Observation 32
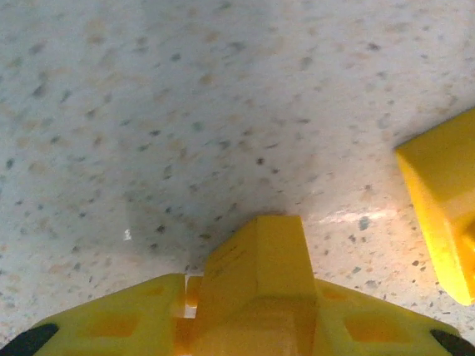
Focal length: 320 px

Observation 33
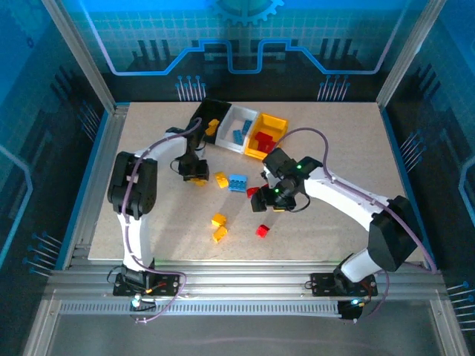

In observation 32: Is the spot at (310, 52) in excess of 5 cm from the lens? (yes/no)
Yes.

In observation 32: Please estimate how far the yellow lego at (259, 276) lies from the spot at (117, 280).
5.4 cm.

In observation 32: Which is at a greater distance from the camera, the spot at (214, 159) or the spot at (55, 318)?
The spot at (214, 159).

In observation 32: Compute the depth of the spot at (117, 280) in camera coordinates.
10.6 cm.

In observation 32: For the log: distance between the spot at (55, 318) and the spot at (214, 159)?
5.2 cm.

